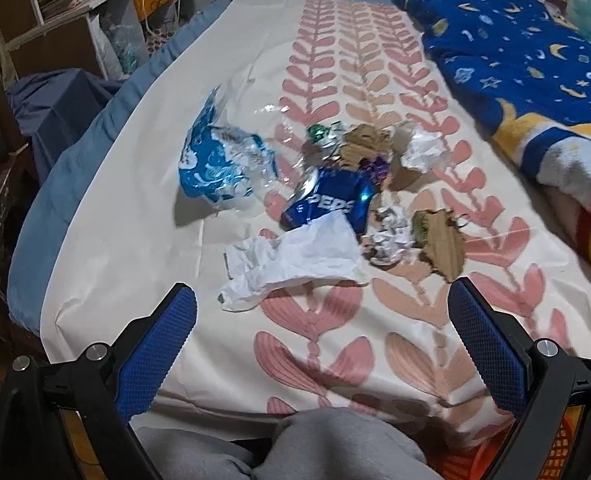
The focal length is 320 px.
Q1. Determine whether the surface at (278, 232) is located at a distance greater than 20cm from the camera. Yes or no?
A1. yes

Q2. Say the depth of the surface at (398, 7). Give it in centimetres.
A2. 91.3cm

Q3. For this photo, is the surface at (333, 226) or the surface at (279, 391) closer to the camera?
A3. the surface at (279, 391)

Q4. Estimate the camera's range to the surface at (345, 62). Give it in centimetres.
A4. 62.3cm

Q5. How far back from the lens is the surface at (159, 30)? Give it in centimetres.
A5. 128.4cm

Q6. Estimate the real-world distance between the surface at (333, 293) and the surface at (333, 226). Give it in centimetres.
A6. 7.6cm

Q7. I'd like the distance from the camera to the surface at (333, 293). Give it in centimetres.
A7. 29.6cm

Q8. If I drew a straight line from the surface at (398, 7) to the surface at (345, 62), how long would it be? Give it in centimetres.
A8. 62.2cm

